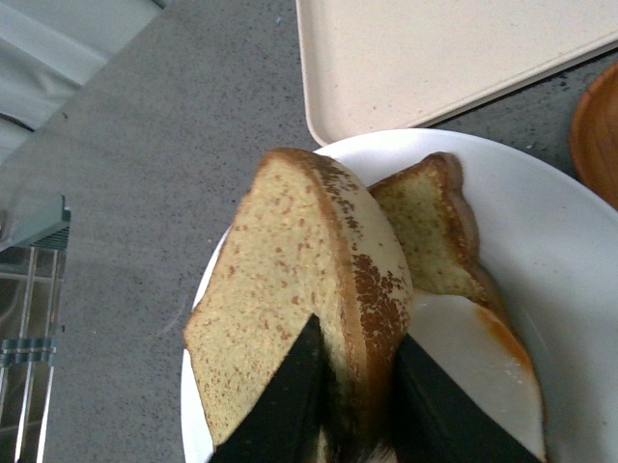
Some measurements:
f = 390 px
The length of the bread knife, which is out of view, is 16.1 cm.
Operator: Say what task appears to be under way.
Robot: The gripper seems to be putting together or taking apart a sandwich on a plate.
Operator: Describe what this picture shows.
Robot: A dark gripper holds a slice of toasted bread over a white plate with more bread and what looks like a fried egg, on a dark grey speckled surface.
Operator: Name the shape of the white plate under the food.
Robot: The white plate is round.
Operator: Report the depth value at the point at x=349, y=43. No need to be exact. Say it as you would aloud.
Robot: twenty-three centimetres
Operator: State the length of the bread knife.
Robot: The bread knife is 16.1 cm long.
